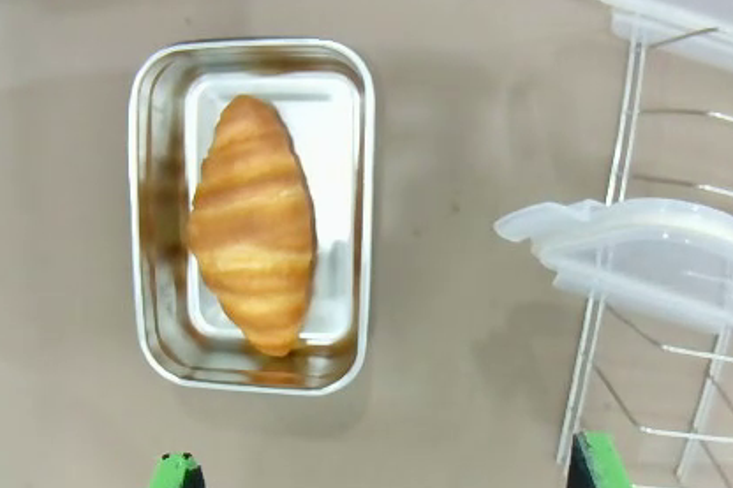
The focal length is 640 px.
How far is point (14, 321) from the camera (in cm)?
40.5
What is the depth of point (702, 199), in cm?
35.0
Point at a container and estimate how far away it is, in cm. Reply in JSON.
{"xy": [314, 80], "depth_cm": 35.1}
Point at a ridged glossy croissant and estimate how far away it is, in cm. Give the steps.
Location: (252, 238)
Edge pixels: (251, 97), (251, 344)
Apparent size = 344 - 97 = 247 px
Actual size ≈ 13.8 cm
Depth = focal length × actual size / apparent size = 640 × 13.8 / 247 = 35.8 cm
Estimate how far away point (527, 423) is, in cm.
39.8
